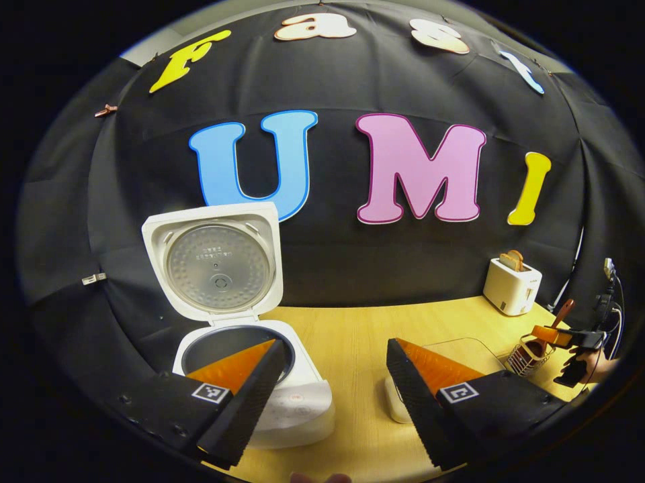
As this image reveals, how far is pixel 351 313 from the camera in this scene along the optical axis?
64.9 cm

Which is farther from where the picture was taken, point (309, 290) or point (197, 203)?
point (309, 290)

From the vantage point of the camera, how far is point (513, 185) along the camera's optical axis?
42.2cm

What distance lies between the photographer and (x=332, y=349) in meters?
0.494

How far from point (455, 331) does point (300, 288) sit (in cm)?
48.9

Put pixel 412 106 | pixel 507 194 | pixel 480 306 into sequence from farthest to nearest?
pixel 480 306, pixel 507 194, pixel 412 106

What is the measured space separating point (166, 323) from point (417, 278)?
0.911m

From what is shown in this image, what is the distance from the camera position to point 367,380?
37.3cm

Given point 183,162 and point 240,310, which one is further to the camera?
point 183,162

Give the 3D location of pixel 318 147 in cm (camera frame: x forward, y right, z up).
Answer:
(44.6, -1.1, 24.1)

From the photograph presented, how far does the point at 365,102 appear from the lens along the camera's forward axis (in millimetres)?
392

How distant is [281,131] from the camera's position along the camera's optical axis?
1.414ft

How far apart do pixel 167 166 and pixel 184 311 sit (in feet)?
1.477

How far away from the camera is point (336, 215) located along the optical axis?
51.0 centimetres

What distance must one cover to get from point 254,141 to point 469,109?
0.559 meters

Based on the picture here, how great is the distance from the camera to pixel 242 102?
40.3 centimetres

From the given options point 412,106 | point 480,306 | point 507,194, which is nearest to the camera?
point 412,106

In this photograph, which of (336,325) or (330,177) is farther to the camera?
(336,325)

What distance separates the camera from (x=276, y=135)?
0.435m

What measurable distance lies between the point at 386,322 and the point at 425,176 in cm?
47.7

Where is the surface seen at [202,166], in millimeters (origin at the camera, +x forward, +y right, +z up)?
(465, -314, 223)

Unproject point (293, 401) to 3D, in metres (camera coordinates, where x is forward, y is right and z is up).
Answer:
(0.171, -0.036, -0.197)

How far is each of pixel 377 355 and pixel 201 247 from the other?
0.478 m
